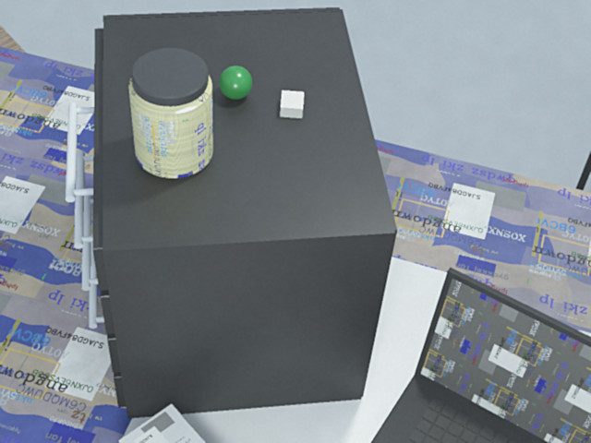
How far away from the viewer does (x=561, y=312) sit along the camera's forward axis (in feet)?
4.808

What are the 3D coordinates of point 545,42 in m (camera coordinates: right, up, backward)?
(0.792, 0.566, -3.134)

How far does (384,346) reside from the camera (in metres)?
1.407

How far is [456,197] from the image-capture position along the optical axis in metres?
1.604

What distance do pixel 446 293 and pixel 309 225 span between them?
0.257 metres

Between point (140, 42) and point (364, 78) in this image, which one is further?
point (364, 78)

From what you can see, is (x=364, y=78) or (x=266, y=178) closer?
(x=266, y=178)

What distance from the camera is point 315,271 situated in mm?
1116

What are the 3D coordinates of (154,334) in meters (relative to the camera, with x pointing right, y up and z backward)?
(-0.167, -0.134, -1.170)

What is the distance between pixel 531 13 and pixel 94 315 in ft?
7.532

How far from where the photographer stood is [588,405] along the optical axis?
1.224 m

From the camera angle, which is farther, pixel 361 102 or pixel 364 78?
pixel 364 78

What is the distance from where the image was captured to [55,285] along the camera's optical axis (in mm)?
1448

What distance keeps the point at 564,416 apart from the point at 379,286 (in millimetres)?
317

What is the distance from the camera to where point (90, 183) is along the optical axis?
5.191 ft

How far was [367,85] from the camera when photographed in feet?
9.702

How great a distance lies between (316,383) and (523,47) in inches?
81.97
